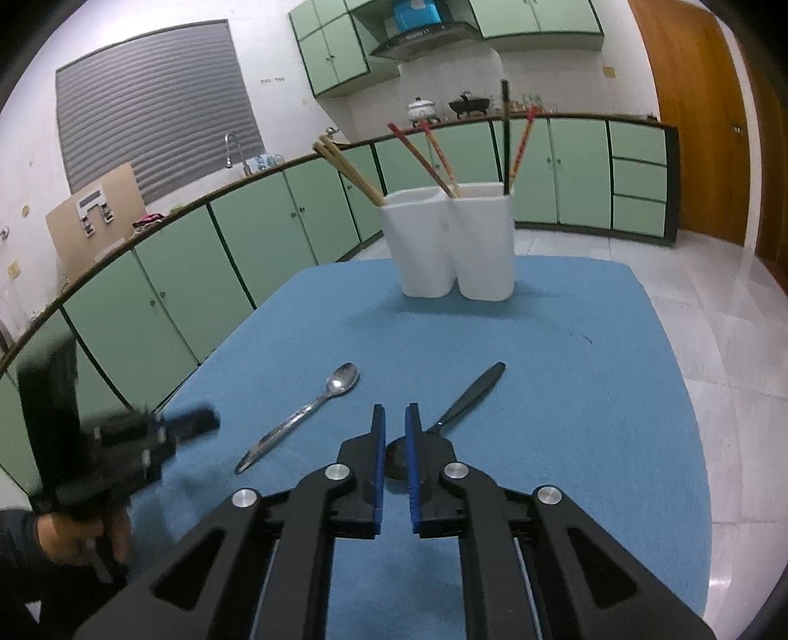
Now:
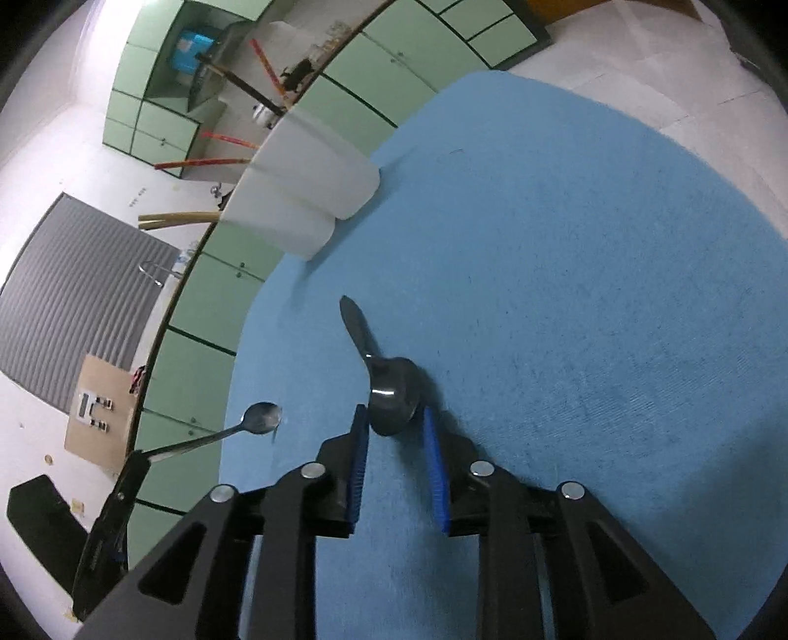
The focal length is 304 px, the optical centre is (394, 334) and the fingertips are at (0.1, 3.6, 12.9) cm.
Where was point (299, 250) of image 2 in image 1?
[411, 285]
